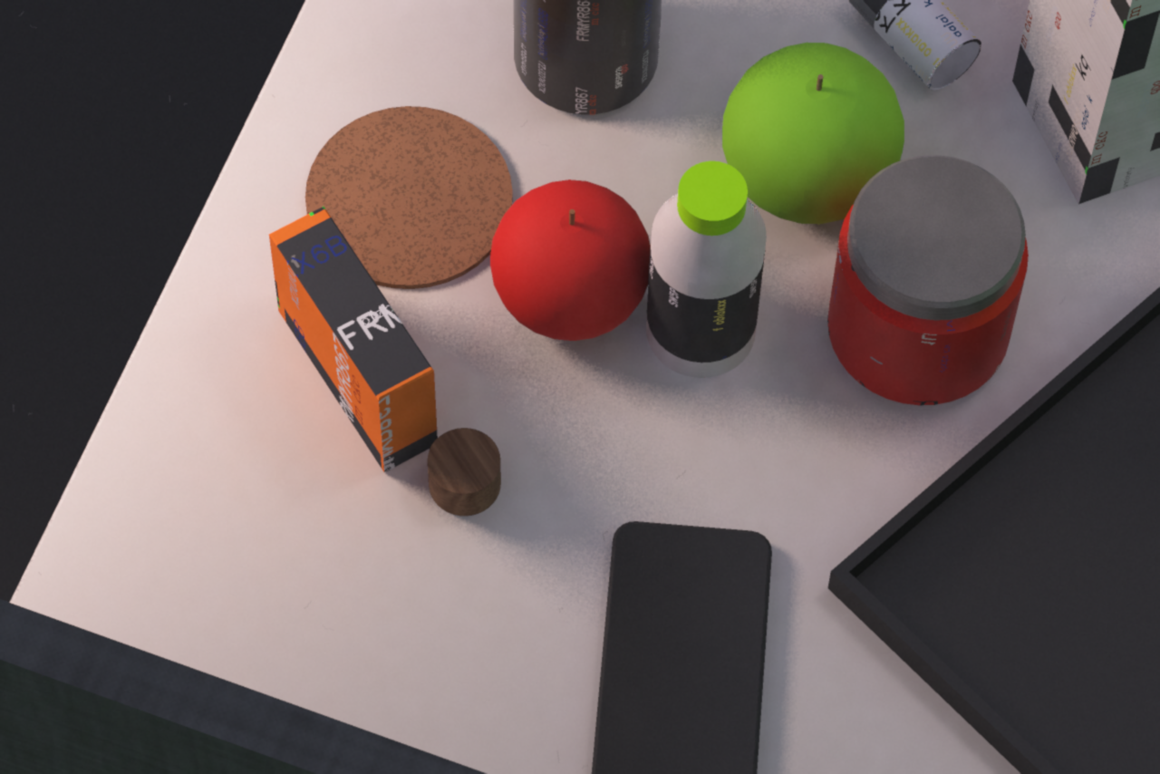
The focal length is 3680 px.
<question>Is the bottle more than 0.031m wide, edge to edge? Yes or no?</question>
<answer>yes</answer>
<question>How far does the jar near (x=927, y=280) extend at its longest, in metres? Round it.</question>
<answer>0.1m</answer>
<question>How far is it from the coaster near (x=412, y=194) over to the jar near (x=927, y=280), in metres? Round it.</question>
<answer>0.3m</answer>
<question>Depth reading at the bottle, in metres? Round it.</question>
<answer>1.6m</answer>
